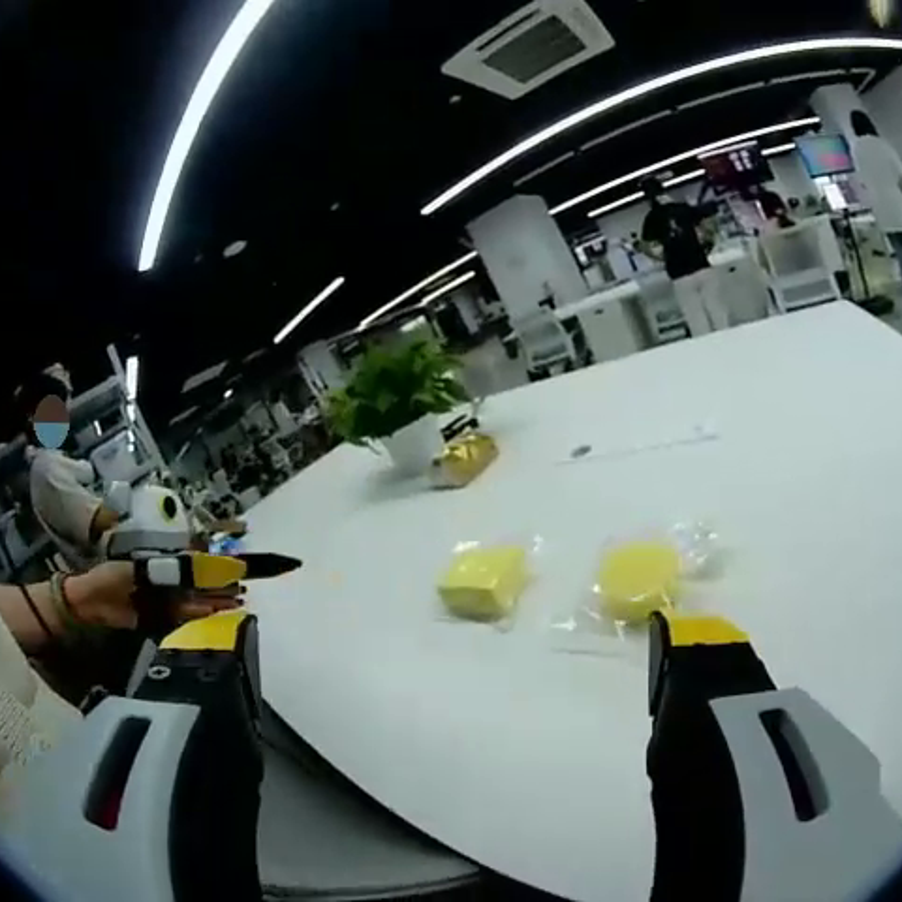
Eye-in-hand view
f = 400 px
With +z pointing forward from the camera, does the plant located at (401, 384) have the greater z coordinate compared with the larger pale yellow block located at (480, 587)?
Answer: Yes
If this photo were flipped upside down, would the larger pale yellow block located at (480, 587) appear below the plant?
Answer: No
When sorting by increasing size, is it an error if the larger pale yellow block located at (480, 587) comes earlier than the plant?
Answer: No
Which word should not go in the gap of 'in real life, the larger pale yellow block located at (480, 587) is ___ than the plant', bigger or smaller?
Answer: Bigger
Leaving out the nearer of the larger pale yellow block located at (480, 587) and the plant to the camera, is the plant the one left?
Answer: Yes
